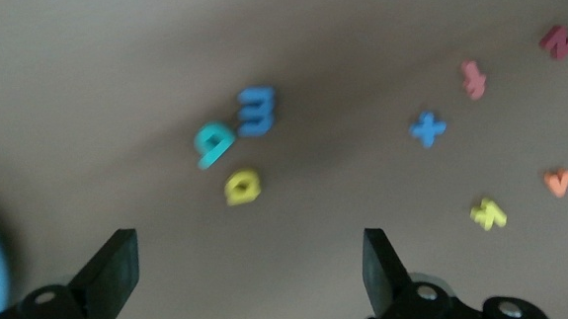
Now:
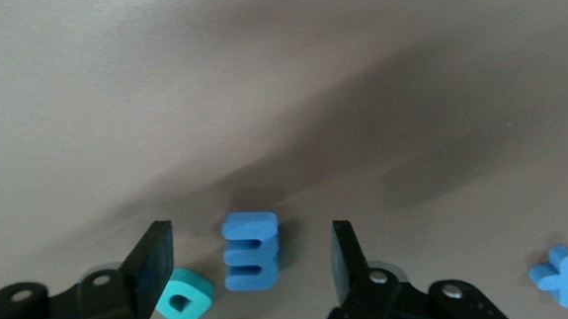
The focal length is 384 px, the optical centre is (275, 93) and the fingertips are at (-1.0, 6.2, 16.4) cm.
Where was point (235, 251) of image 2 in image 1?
[245, 110]
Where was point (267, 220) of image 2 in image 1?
[266, 90]
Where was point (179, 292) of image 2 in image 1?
[213, 134]
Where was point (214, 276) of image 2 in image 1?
[232, 127]
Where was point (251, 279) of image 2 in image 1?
[255, 128]
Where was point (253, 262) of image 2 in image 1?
[256, 117]
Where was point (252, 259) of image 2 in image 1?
[256, 115]
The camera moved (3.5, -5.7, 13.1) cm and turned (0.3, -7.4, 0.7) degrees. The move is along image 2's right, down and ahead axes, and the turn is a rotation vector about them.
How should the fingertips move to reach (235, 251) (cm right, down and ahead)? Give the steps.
In image 1: (245, 110)
Lens distortion: small
Corrected for the turn = (245, 110) rotated by (-0.3, 7.4, -0.7) degrees = (295, 112)
Shift in y = 112 − 251 = -139 px
Pixels from centre = 112 − 93 = 19 px
Depth = (focal length × move down − pixels from centre × move ahead) / shift = (384 × (-5.7) − 19 × 13.1) / (-139) = (-2188.8 − 248.9) / (-139) = -2437.7 / (-139) = 17.5 cm
Right of the camera = (x − centre x) × depth / focal length = (235 − 275) × 17.5 / 384 = -1.8 cm
Down from the camera = (y − centre y) × depth / focal length = (251 − 93) × 17.5 / 384 = 7.2 cm
From the fingertips = (right, down, depth) − fingertips = (-1.8, 7.2, 17.5) − (-1.0, 6.2, 16.4) = (-0.8, 1.0, 1.1) cm
Would closing now pinch that exact spot? maybe
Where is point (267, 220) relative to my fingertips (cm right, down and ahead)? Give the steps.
In image 1: (266, 90)
Lens distortion: small
Corrected for the turn = (266, 90) rotated by (-0.3, 7.4, -0.7) degrees = (316, 92)
Shift in y = 92 − 220 = -128 px
Pixels from centre = 92 − 93 = -1 px
Depth = (focal length × move down − pixels from centre × move ahead) / shift = (384 × (-5.7) − (-1) × 13.1) / (-128) = (-2188.8 − (-13.1)) / (-128) = -2175.7 / (-128) = 17.0 cm
Right of the camera = (x − centre x) × depth / focal length = (267 − 275) × 17.0 / 384 = -0.4 cm
Down from the camera = (y − centre y) × depth / focal length = (220 − 93) × 17.0 / 384 = 5.6 cm
From the fingertips = (right, down, depth) − fingertips = (-0.4, 5.6, 17.0) − (-1.0, 6.2, 16.4) = (0.6, -0.6, 0.6) cm
Would closing now pinch that exact spot? maybe
